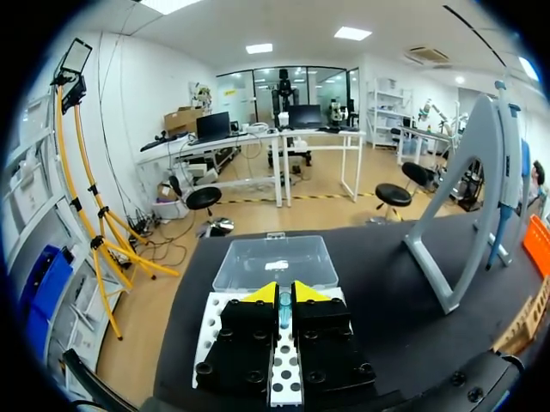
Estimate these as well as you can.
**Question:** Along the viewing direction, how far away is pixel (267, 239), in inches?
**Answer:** Approximately 10 inches.

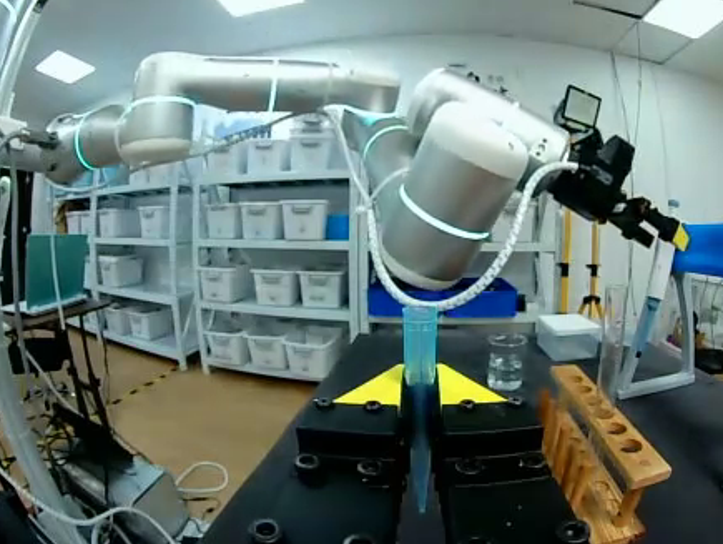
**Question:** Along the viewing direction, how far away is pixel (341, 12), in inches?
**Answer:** Approximately 82 inches.

